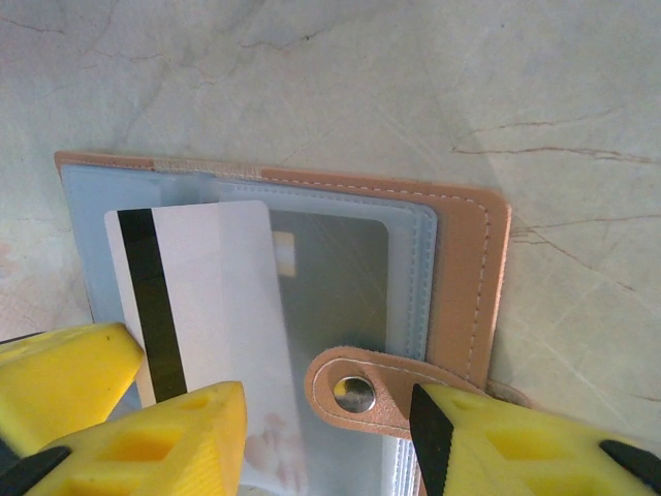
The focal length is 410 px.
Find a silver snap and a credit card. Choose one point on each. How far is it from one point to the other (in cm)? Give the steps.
Silver snap: pixel (354, 391), depth ≈ 9.5 cm
Credit card: pixel (222, 279), depth ≈ 10.9 cm
Offset across the image ≈ 4.3 cm
Depth offset = 10.9 - 9.5 = 1.4 cm
Distance = sqrt(offset across the image^2 + depth offset^2) = sqrt(4.3^2 + 1.4^2) = 4.5 cm
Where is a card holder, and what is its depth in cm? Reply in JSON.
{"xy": [464, 269], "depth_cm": 7.9}
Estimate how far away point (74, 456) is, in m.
0.061
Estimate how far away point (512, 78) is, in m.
0.069
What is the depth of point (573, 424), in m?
0.068
